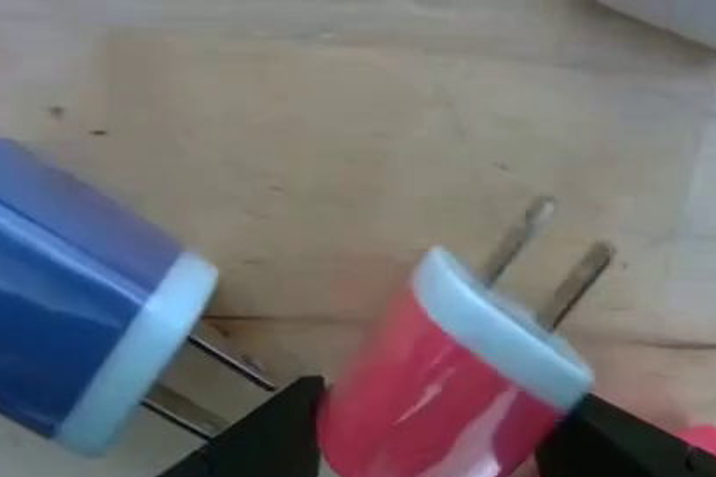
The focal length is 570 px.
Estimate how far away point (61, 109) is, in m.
0.083
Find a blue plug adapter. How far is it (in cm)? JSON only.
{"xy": [2, 289], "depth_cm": 6.4}
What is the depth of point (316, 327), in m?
0.102
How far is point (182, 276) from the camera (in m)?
0.075
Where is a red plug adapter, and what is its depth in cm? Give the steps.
Location: (439, 420)
Edges: (396, 298), (553, 423)
Size in the image = √((553 - 396)² + (423 - 298)²) = 201 px
Real size ≈ 3.0 cm
Distance from the camera = focal length · real size / size in the image = 570 · 3.0 / 201 = 8.5 cm
